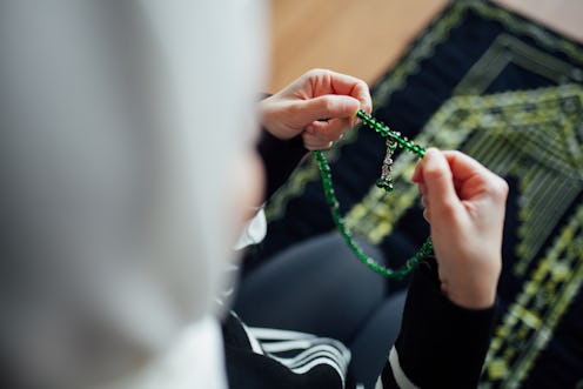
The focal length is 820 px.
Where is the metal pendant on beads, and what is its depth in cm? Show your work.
Location: (387, 167)
Edge pixels: (384, 189), (390, 140)
Size in pixels = sqrt((390 - 384)**2 + (189 - 140)**2) = 49 px
Physical size ~ 3.6 cm
Distance from the camera = focal length * physical size / size in pixels = 820 * 3.6 / 49 = 60.2 cm
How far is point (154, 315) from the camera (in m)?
0.40
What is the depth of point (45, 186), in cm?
36.0
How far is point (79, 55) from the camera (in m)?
0.35
